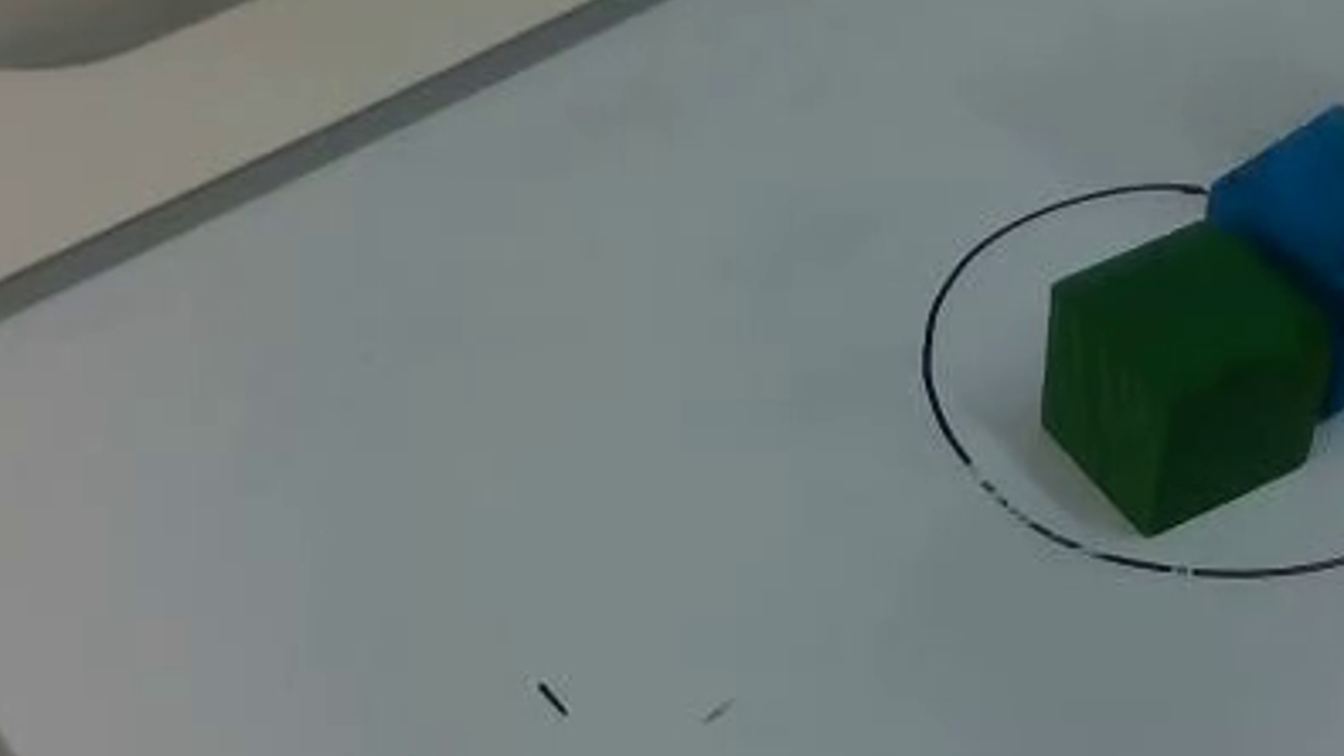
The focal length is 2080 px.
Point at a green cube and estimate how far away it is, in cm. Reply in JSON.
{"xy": [1185, 352], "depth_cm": 49.7}
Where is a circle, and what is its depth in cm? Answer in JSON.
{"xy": [1291, 567], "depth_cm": 51.9}
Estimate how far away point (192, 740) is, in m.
0.501
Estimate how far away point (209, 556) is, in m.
0.541
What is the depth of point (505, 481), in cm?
55.3
